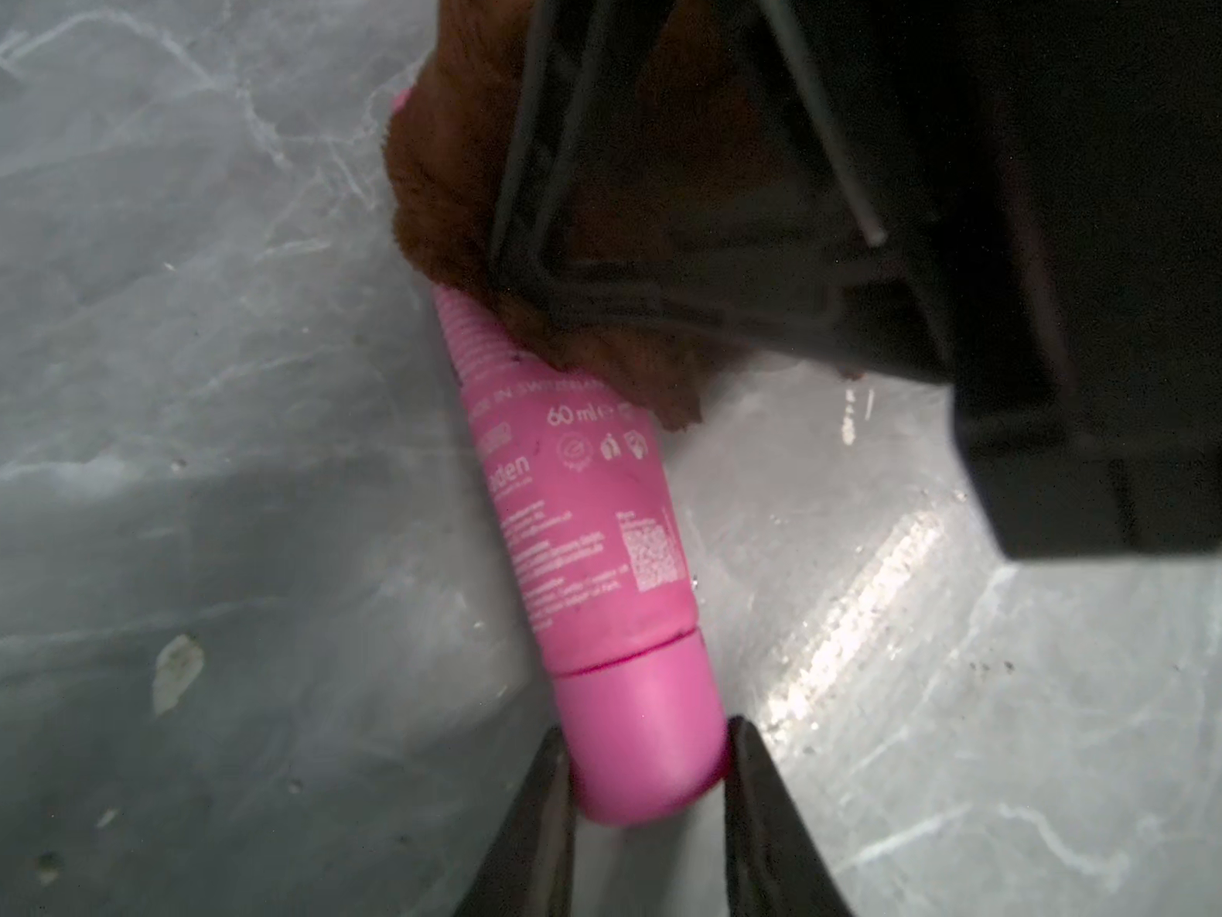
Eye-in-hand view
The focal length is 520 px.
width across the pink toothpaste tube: 32 mm
